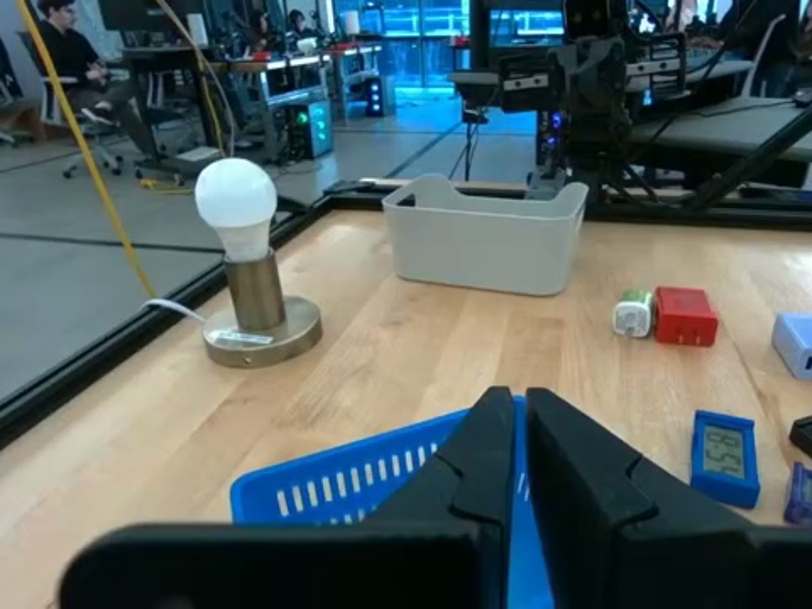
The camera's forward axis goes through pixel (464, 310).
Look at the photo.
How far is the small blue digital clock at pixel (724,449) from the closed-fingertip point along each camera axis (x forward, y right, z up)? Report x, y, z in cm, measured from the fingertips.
(21.7, 14.6, -6.4)
